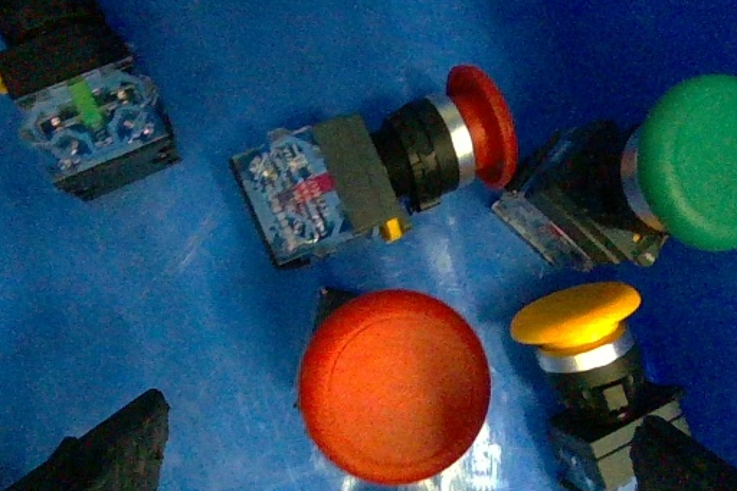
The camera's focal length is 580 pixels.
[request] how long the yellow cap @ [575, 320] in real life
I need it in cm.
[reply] 3.7cm.
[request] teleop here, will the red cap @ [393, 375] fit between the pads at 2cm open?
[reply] No.
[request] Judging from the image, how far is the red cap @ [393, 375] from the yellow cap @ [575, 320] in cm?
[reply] 7.6cm.
